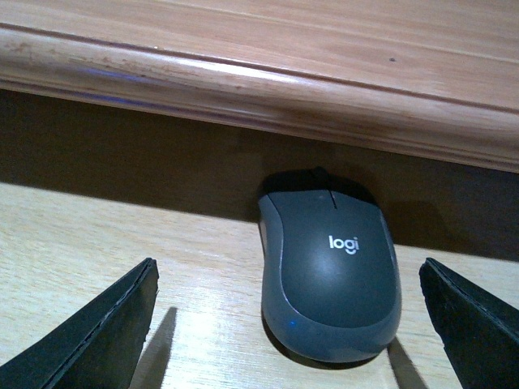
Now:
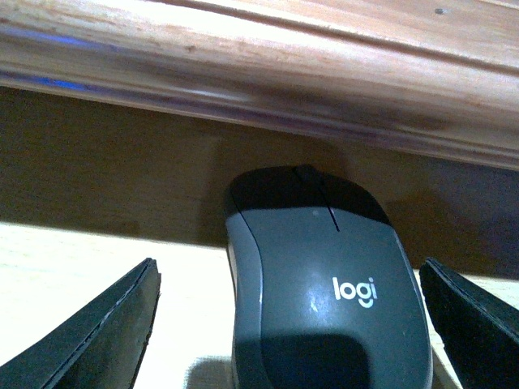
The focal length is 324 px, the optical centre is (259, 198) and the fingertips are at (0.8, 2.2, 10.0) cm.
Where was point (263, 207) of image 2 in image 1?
[284, 190]
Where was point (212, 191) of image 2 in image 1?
[248, 185]
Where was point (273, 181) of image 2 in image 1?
[294, 177]
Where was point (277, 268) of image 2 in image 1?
[293, 228]
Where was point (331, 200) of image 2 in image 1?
[332, 187]
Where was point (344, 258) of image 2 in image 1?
[338, 224]
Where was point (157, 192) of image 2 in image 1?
[209, 183]
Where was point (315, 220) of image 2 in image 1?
[319, 203]
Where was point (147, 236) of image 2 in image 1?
[201, 213]
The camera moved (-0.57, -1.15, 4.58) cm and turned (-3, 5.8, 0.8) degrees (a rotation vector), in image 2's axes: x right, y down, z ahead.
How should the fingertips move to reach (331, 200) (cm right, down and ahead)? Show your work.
Same point in image 1: (332, 187)
Lens distortion: small
With the camera's turn undone = (332, 187) rotated by (3, -5.8, -0.8) degrees = (298, 170)
Disparity in x = 298 - 331 = -33 px
Pixels from centre = 298 - 259 = 39 px
Depth = (focal length * move right - pixels from centre * move ahead) / disparity = (324 * (-0.57) - 39 * 4.58) / (-33) = (-184.68 - 178.62) / (-33) = -363.3 / (-33) = 11.0 cm
Right of the camera = (x - centre x) * depth / focal length = (331 - 259) * 11.0 / 324 = 2.4 cm
Down from the camera = (y - centre y) * depth / focal length = (200 - 198) * 11.0 / 324 = 0.1 cm
Offset = (right, down, depth) - fingertips = (2.4, 0.1, 11.0) - (0.8, 2.2, 10.0) = (1.6, -2.1, 1.0) cm
Would the fingertips close on that exact spot? no
